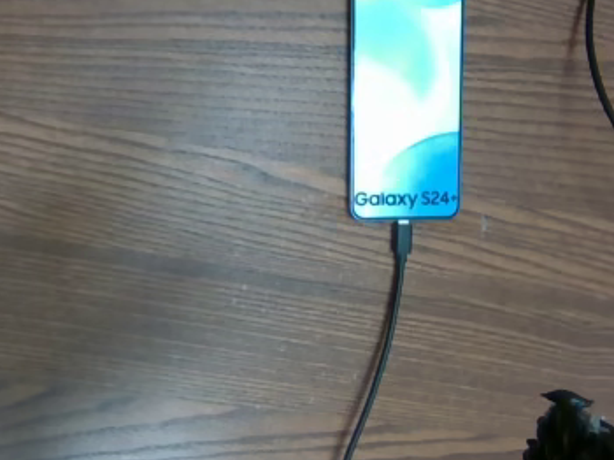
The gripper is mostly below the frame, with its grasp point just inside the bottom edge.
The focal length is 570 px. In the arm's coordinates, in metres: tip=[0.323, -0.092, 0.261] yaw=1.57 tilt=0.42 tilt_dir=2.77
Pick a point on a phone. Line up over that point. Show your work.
Phone: pixel (406, 2)
Where the gripper would land: (154, 265)
Error right in the image ≈ 0.157 m
Error up in the image ≈ 0.168 m
Image right, in the arm's axes = (cos(yaw), sin(yaw)) = (cos(1.57), sin(1.57)) = (0.001, 1.000)
Image up, in the arm's axes = (-sin(yaw), cos(yaw)) = (-1.000, 0.001)
Move = error right × image right + error up × image up = 0.157 × (0.001, 1.000) + 0.168 × (-1.000, 0.001) = (-0.168, 0.157) m
New position = tip + move = (0.323, -0.092) + (-0.168, 0.157) = (0.155, 0.065) m
Length of the move = √((-0.168)² + 0.157²) = 0.230 m
Lined up before the move (within 0.02 m)? 0.230 ≥ 0.02, so no
